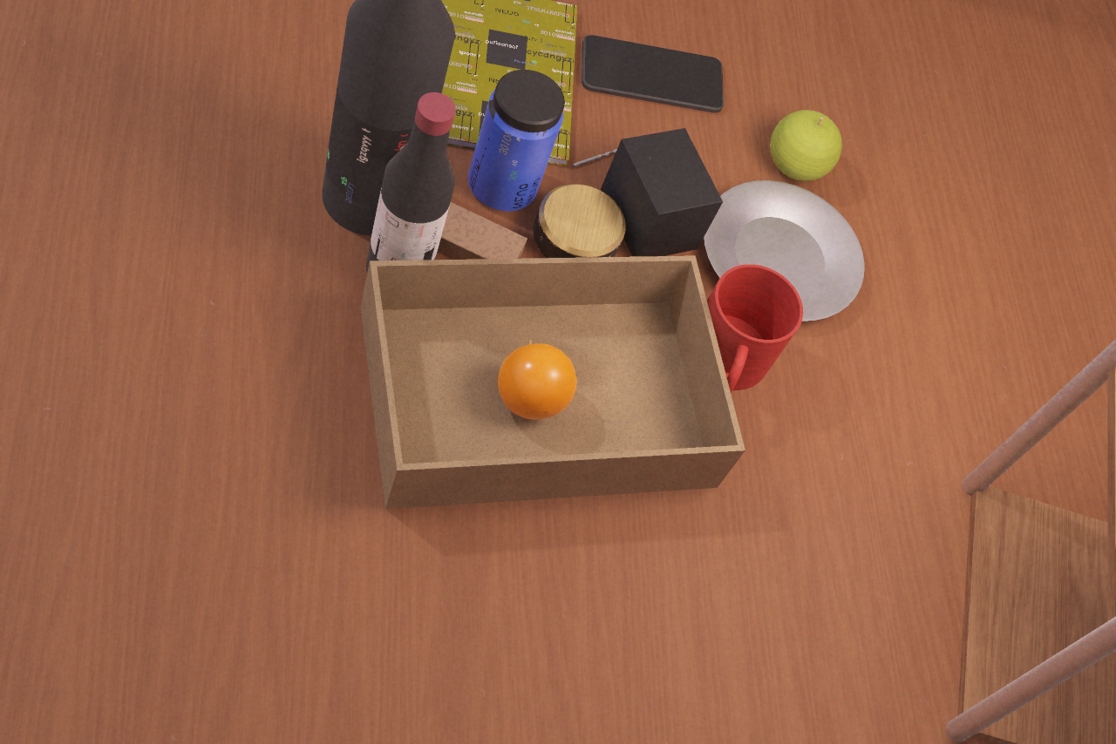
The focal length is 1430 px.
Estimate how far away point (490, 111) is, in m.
1.289
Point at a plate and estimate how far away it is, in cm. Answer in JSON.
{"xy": [789, 243], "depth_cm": 143.8}
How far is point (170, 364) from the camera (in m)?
1.220
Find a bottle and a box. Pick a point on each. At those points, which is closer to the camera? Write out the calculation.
Bottle: at (416, 188), depth ≈ 117.8 cm
Box: at (662, 193), depth ≈ 133.2 cm
Depths: 117.8 < 133.2
Answer: bottle
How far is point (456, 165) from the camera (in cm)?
139.6
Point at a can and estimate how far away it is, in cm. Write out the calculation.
Position in the image: (578, 223)
Edges: (534, 220), (624, 220)
Size in pixels = 624 − 534 = 90 px
True size ≈ 8.7 cm
Distance from the camera = focal length × true size ÷ size in pixels = 1430 × 8.7 ÷ 90 = 138.2 cm
